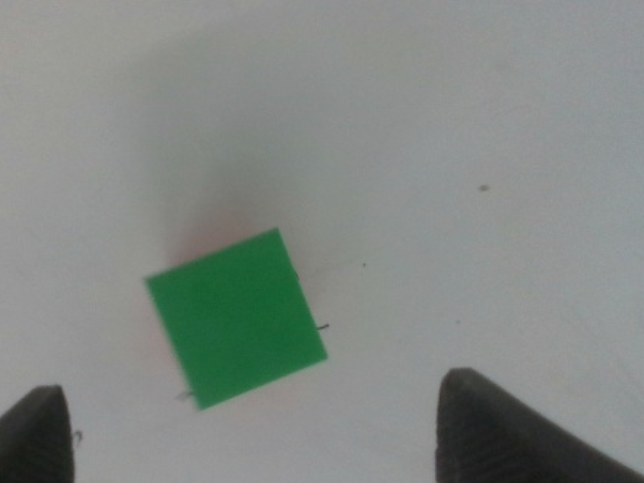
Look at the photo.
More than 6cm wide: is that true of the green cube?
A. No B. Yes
A. No
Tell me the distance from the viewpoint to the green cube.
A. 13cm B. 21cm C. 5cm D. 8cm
B. 21cm
